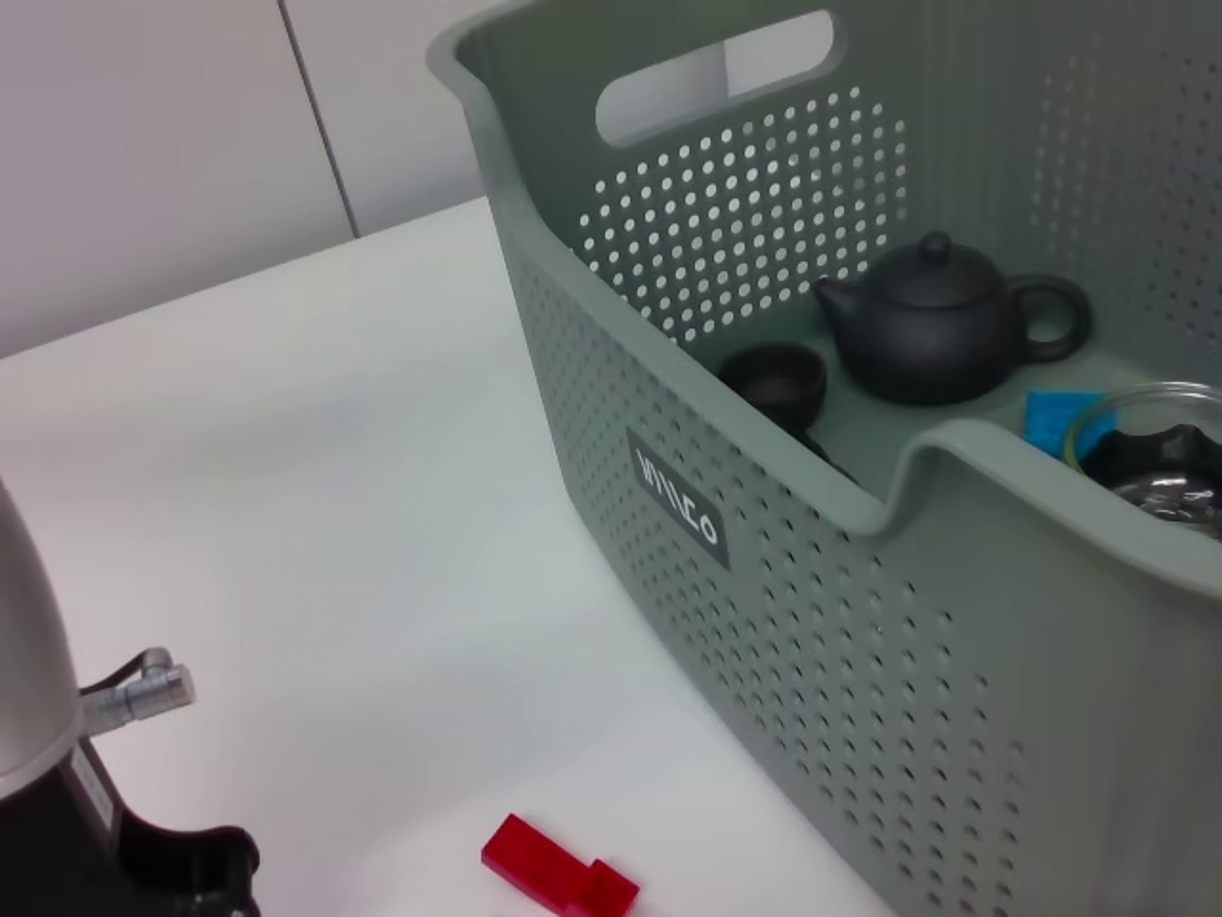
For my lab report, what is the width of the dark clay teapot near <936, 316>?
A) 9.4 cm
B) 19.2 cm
A) 9.4 cm
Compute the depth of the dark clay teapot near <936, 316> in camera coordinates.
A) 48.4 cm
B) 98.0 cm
A) 48.4 cm
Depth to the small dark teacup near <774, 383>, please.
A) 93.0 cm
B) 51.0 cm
B) 51.0 cm
